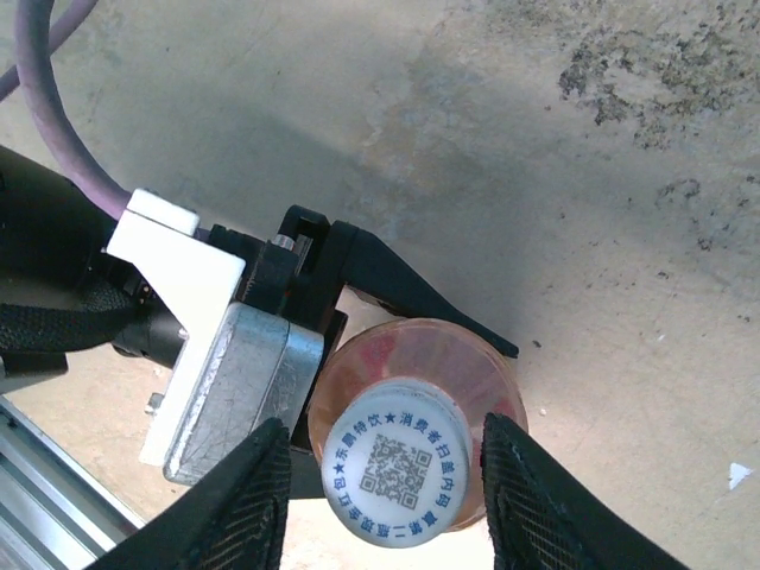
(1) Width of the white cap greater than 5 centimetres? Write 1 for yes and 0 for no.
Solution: 0
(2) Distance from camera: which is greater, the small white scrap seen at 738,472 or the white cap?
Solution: The small white scrap.
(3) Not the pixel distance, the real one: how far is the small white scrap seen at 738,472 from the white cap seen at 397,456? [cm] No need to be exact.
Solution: Approximately 24 centimetres.
